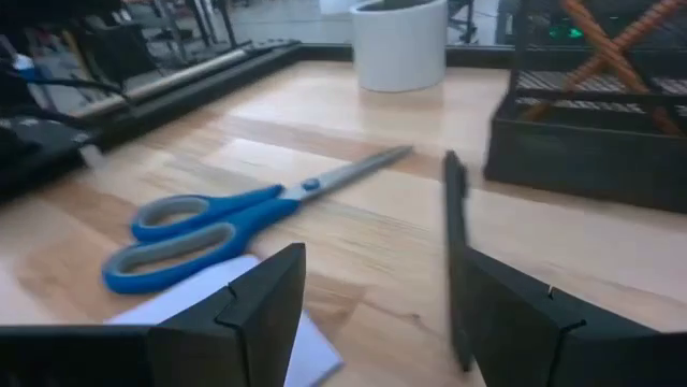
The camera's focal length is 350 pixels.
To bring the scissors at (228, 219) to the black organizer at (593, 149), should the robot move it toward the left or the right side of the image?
right
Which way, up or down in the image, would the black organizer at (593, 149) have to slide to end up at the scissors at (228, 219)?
down
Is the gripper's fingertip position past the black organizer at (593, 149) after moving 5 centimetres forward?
No.
